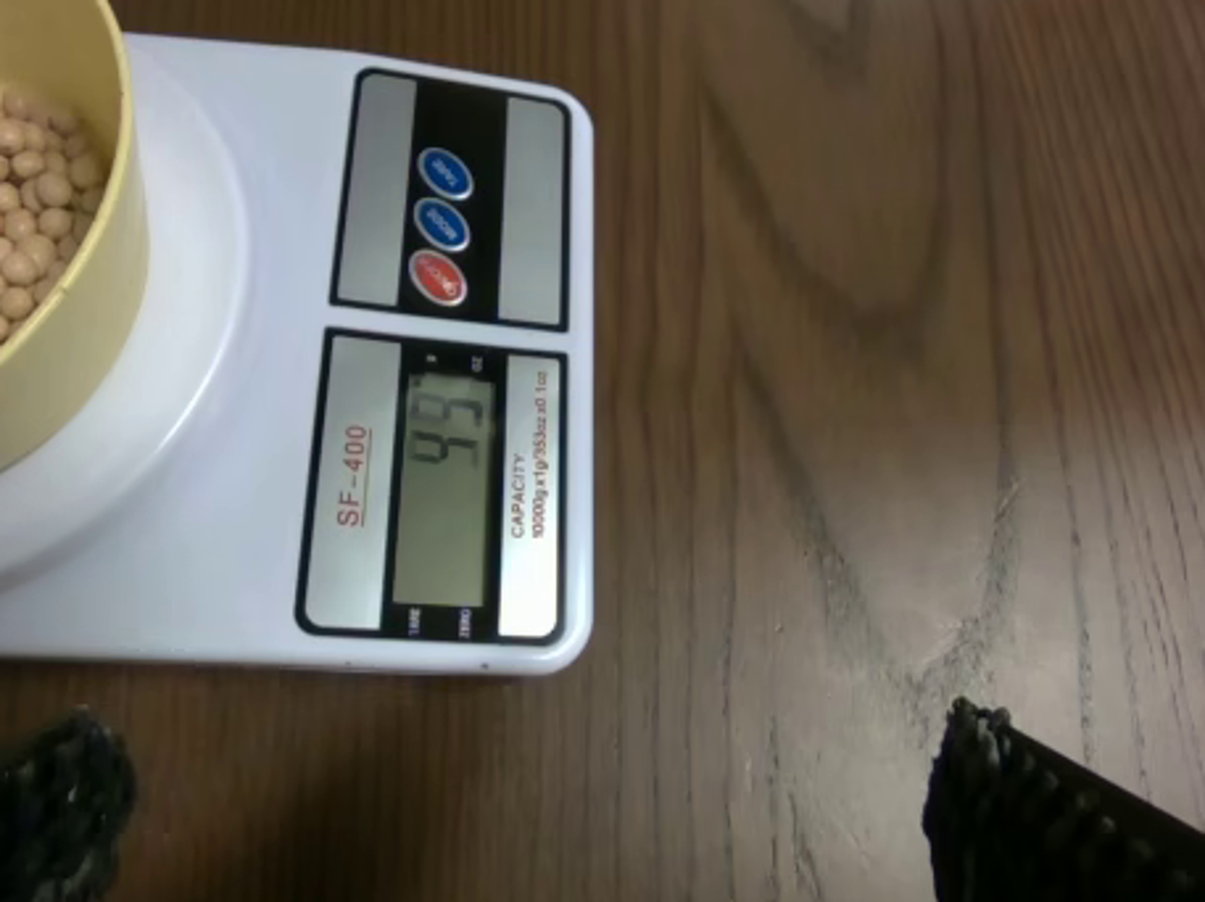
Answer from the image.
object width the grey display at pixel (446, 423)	2 cm.
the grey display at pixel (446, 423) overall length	5 cm.
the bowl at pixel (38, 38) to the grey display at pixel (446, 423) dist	11 cm.
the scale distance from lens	18 cm.
